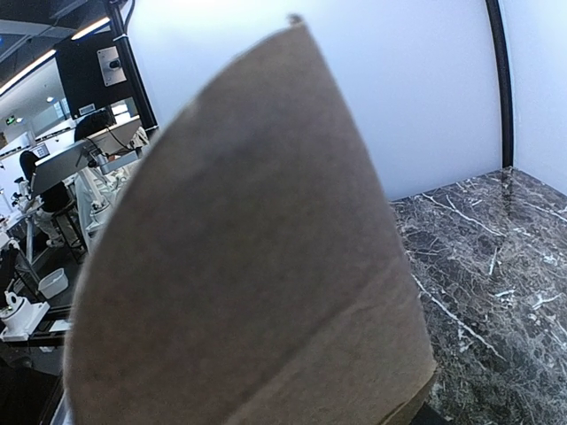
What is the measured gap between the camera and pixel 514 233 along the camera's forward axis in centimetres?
51.0

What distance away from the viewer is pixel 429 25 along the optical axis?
2.067 ft

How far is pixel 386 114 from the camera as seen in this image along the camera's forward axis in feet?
2.41

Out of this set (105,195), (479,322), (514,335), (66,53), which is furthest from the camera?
(105,195)

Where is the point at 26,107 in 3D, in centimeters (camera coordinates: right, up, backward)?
(-383.4, 162.7, -338.2)

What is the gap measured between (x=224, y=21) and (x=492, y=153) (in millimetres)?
876

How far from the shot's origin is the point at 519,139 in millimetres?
711

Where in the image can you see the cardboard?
(292, 239)

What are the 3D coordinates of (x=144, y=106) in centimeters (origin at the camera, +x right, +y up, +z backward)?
(-32.8, 26.8, -68.5)

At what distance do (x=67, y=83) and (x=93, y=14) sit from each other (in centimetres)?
392.1

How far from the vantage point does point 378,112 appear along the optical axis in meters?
0.73

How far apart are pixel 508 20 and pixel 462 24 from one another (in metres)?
0.15

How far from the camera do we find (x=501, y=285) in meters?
0.42

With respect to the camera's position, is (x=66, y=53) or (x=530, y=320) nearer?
(x=530, y=320)

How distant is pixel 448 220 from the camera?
63.3 cm

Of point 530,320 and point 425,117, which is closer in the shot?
point 530,320

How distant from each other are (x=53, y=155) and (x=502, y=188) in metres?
1.21

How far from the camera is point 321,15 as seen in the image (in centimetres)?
62.2
